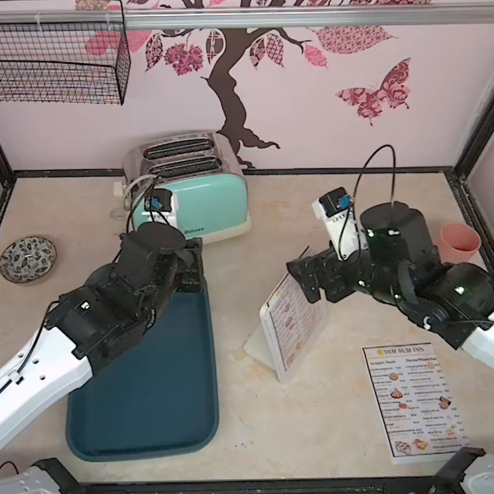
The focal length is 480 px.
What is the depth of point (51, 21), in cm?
92.1
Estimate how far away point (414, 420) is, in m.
0.845
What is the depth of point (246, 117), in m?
1.176
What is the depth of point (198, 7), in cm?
94.9
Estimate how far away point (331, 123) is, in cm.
118.3
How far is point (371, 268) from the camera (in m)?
0.607
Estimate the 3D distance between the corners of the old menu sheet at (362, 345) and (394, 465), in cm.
20.7
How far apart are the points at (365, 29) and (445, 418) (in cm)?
76.9
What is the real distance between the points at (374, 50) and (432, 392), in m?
0.696
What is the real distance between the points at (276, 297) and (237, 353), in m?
0.215
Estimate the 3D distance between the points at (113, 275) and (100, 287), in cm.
2.8
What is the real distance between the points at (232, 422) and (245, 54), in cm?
74.1
